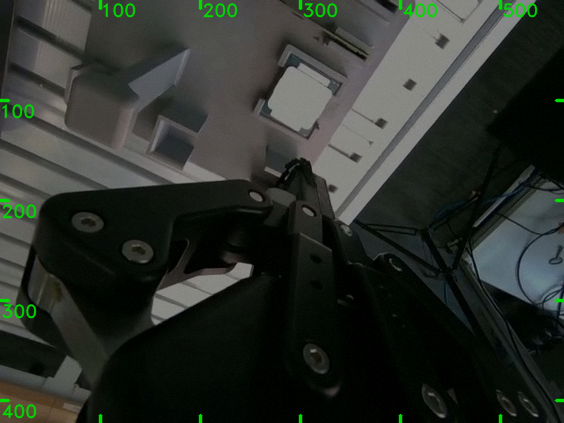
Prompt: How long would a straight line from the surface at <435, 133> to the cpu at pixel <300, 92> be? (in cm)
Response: 105.3 centimetres

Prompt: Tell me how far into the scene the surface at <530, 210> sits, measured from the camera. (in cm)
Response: 118.1 centimetres

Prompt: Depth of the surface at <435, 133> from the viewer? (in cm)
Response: 118.7 centimetres

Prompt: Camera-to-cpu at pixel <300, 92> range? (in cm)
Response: 28.2 centimetres

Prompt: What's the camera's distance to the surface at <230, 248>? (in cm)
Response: 11.5 centimetres

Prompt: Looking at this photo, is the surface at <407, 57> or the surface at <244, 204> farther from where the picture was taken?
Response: the surface at <407, 57>

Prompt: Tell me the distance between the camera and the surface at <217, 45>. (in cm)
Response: 27.9 centimetres

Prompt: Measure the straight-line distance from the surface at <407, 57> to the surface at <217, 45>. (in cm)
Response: 15.6 centimetres

